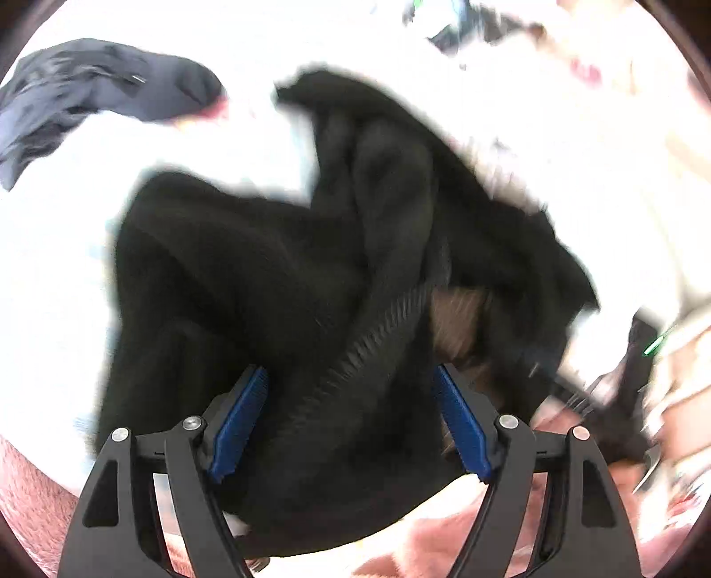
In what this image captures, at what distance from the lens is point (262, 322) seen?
13.1cm

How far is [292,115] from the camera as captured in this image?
0.305 meters

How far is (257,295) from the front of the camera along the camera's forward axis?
0.430 feet

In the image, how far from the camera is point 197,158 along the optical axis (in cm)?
21.5

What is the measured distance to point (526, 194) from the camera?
0.393 metres

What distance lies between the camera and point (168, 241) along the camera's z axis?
122mm

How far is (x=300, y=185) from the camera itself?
25.6 cm

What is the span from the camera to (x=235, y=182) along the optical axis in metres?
0.228

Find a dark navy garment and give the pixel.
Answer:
[89,93]
